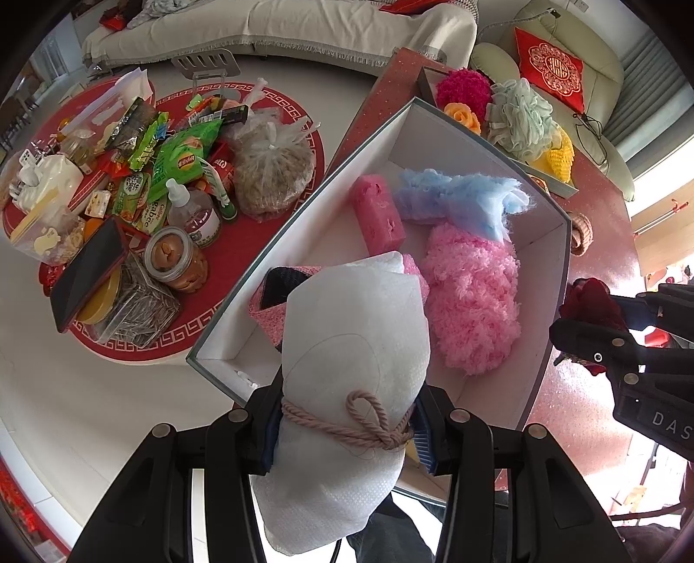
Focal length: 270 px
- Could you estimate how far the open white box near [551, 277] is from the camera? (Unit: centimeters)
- 20.0 cm
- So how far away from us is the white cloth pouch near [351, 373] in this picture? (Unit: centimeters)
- 7.6 cm
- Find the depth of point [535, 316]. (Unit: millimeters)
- 197 mm
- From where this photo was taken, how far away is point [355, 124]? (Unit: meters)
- 0.305 m
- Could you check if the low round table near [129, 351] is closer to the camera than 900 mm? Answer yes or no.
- yes
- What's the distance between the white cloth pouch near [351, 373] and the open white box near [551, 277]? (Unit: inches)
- 9.1 in
